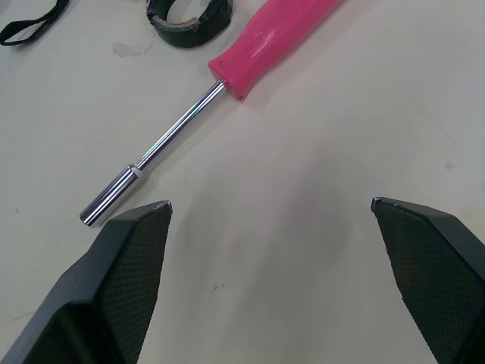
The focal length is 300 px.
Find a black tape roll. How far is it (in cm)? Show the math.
Pixel: (195, 32)
Edges: (151, 23), (229, 23)
Apparent span = 229 - 151 = 78 px
Actual span ≈ 4.0 cm
Distance = focal length × actual span / apparent span = 300 × 4.0 / 78 = 15.4 cm
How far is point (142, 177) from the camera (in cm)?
14.2
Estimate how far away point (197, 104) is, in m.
0.139
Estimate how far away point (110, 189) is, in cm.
13.5
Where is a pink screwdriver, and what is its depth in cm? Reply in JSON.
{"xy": [282, 23], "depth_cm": 13.7}
